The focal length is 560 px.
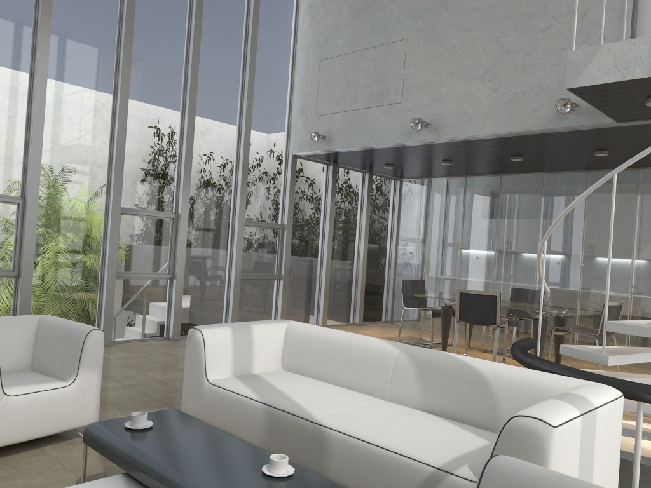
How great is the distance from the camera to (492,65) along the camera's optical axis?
20.6ft

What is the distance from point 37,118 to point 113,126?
0.87 metres

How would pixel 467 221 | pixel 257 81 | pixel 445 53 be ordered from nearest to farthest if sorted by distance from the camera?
pixel 445 53, pixel 257 81, pixel 467 221

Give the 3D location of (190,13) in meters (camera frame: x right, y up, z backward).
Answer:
(-1.74, 2.98, -7.26)

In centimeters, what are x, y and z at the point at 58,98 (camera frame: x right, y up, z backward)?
(-292, 159, -615)

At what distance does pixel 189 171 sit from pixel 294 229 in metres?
2.11

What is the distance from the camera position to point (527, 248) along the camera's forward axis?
28.7ft

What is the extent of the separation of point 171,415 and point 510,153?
5778mm

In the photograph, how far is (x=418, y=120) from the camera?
21.8 ft

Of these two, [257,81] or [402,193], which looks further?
[402,193]

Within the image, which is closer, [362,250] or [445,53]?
[445,53]

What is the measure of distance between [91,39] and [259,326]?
424 centimetres

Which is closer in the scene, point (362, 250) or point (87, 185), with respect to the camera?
point (87, 185)

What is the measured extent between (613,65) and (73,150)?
5.39 m

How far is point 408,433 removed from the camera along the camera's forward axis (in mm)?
2902

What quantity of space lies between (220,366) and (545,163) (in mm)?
5821

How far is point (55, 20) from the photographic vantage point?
240 inches

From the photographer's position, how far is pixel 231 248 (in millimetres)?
7906

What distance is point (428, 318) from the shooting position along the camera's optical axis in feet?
32.5

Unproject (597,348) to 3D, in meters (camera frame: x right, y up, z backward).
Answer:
(1.71, -0.66, -3.54)

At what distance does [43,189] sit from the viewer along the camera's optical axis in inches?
240

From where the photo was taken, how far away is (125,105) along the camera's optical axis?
659 cm

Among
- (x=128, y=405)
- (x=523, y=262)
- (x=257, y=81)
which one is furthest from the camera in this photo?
(x=523, y=262)
